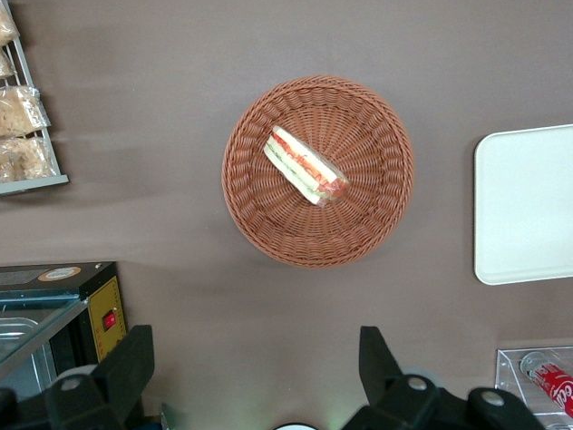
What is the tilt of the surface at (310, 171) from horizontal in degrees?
43
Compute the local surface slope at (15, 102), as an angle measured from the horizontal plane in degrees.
17
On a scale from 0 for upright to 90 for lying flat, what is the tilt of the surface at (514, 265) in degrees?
90
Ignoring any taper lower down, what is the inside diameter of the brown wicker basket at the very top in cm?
28
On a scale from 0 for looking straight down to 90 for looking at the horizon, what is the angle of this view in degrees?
12
